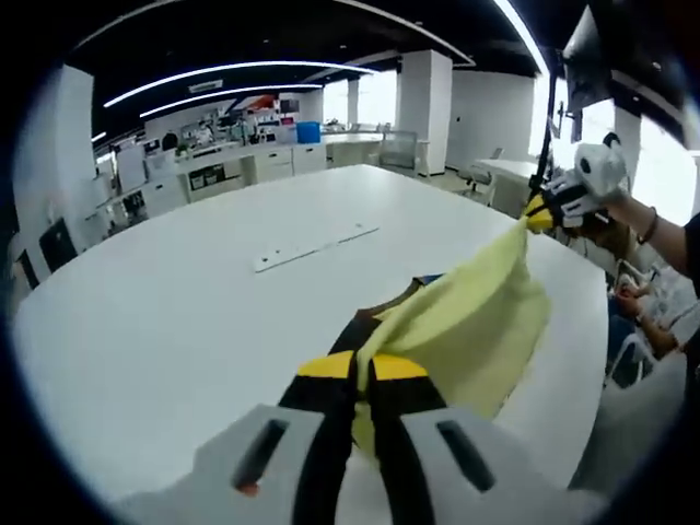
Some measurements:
Input: Find the depth of the spot at (348, 127). (Unit: mm) Tell me briefly.
Output: The distance from the camera to the spot at (348, 127) is 5176 mm.
Input: Find the distance between the white table seen at (164, 317) and the camera. (Unit: mm) Tell me briefly.
Output: The depth of the white table seen at (164, 317) is 274 mm.
Input: Estimate how far from the lens the spot at (496, 372) is. (Unit: mm) Tell me briefly.
Output: Relative to the camera, the spot at (496, 372) sits at a depth of 213 mm.
